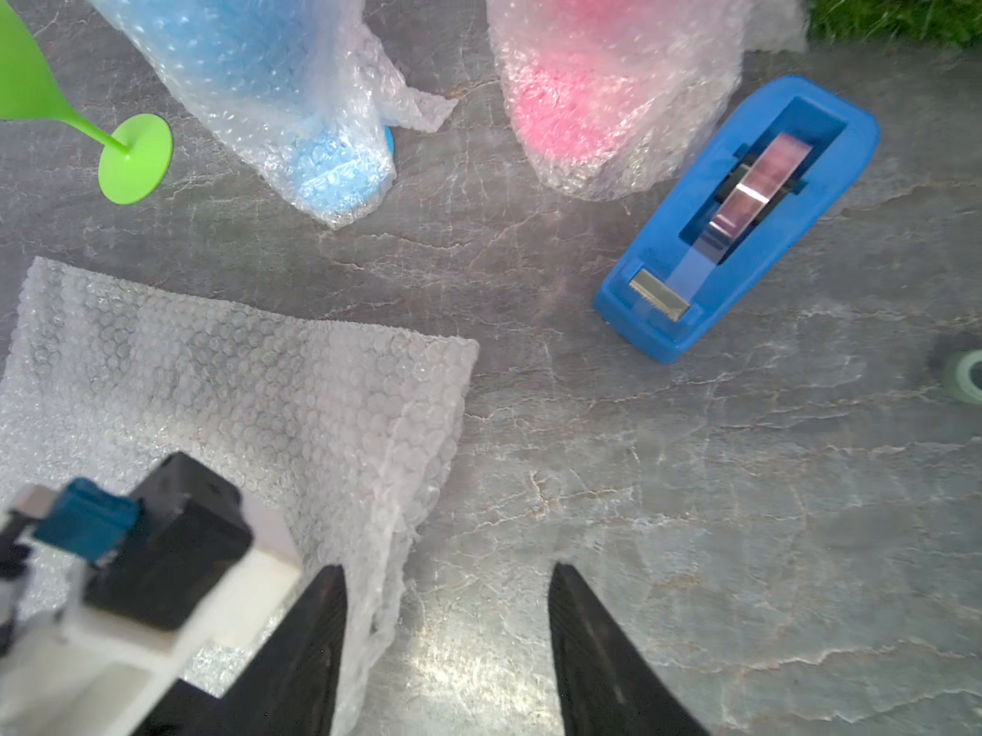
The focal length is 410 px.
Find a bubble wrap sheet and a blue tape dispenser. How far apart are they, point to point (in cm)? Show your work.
Bubble wrap sheet: at (618, 72), depth ≈ 19.3 cm
Blue tape dispenser: at (790, 151), depth ≈ 16.3 cm
Offset across the image ≈ 7.3 cm
Depth offset = 19.3 - 16.3 = 3.0 cm
Distance = √(offset across the image² + depth offset²) = √(7.3² + 3.0²) = 7.9 cm
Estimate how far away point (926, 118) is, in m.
0.20
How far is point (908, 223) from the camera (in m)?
0.20
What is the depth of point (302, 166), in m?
0.25
